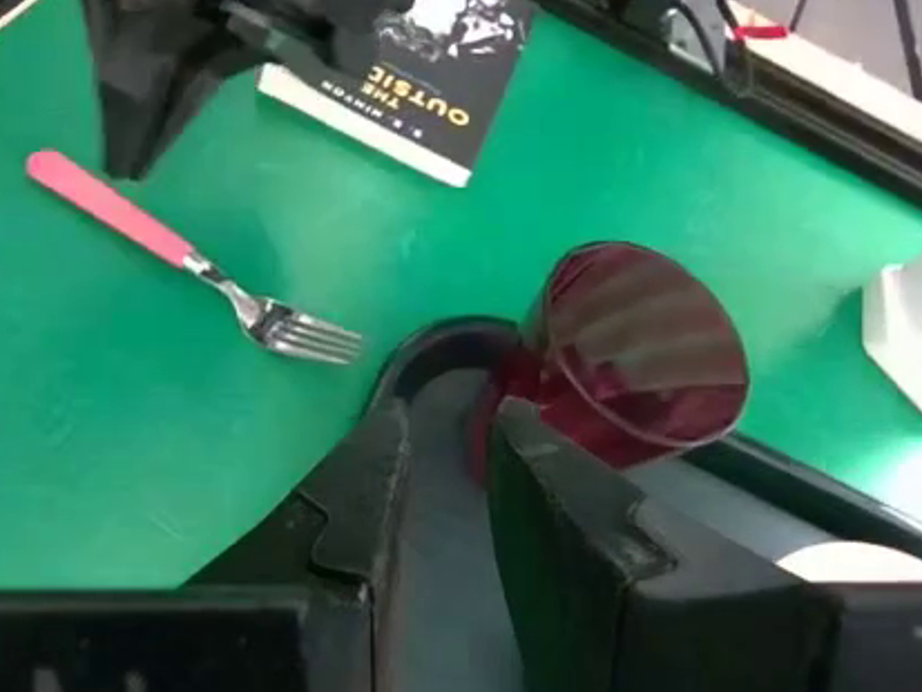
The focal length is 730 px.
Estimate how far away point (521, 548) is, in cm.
8.6
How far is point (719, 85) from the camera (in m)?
0.61
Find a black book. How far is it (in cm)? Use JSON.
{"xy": [414, 108], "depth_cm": 46.7}
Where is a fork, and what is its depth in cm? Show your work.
Position in the image: (300, 335)
Edges: (28, 167), (348, 363)
Span in the image = sqrt((348 - 28)^2 + (363 - 167)^2) = 375 px
Real span ≈ 19.3 cm
Distance from the camera = focal length * real span / span in the image = 730 * 19.3 / 375 = 37.6 cm
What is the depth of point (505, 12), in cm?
56.6
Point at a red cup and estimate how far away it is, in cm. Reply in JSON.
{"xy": [628, 364], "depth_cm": 33.8}
